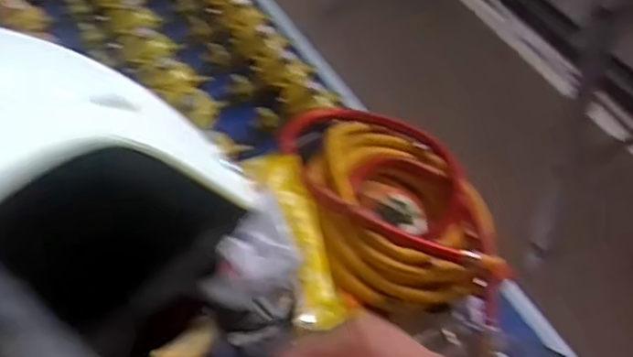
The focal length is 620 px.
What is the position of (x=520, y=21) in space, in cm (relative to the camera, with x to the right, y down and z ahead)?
(76.1, -58.4, 230.0)

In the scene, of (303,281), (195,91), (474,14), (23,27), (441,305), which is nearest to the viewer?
(303,281)

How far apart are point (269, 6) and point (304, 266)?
66.5 cm

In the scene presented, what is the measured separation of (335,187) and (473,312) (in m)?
0.236

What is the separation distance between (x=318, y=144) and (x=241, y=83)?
234mm

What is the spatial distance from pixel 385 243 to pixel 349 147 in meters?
0.181

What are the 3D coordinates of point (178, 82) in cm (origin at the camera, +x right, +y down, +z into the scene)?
(-22.3, -15.5, 100.0)

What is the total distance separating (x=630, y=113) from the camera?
1.989 metres

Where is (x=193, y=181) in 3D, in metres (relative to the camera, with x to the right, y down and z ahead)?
(-0.041, 0.001, 0.204)

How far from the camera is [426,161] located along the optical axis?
2.890 ft

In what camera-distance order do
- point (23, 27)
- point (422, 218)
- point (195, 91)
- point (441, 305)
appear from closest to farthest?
1. point (441, 305)
2. point (422, 218)
3. point (195, 91)
4. point (23, 27)

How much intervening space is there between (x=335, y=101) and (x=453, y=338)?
44.4 centimetres

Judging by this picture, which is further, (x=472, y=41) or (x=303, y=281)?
(x=472, y=41)

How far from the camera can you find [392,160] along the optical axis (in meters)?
0.887

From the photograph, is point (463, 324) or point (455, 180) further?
point (455, 180)

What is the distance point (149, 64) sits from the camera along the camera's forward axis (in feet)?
3.339

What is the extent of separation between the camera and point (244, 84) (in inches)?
39.97

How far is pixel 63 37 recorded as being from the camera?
1090mm

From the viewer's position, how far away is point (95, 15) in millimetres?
1093

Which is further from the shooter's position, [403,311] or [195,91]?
[195,91]

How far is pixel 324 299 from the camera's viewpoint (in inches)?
26.72

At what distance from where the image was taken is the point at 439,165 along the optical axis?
0.871 metres

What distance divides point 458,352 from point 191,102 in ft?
1.727
